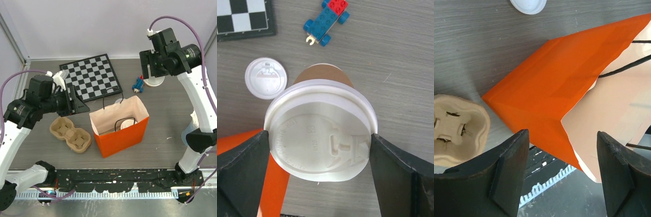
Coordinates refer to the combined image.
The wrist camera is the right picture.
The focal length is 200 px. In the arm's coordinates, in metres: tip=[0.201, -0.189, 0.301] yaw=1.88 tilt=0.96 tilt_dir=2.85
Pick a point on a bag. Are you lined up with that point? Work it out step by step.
Bag: pixel (555, 86)
Where the gripper would land if it went straight down: (480, 107)
Gap right in the image ~ 0.057 m
Gap up in the image ~ 0.035 m
Image right, in the arm's axes = (cos(yaw), sin(yaw)) = (cos(1.88), sin(1.88)) = (-0.304, 0.953)
Image up, in the arm's axes = (-sin(yaw), cos(yaw)) = (-0.953, -0.304)
Move = gap right * image right + gap up * image up = 0.057 * (-0.304, 0.953) + 0.035 * (-0.953, -0.304) = (-0.051, 0.044) m
New position = tip + move = (0.201, -0.189) + (-0.051, 0.044) = (0.150, -0.145) m
Distance to move = sqrt((-0.051)**2 + 0.044**2) = 0.067 m
Lined up (within 0.02 m)? 0.067 >= 0.02, so no
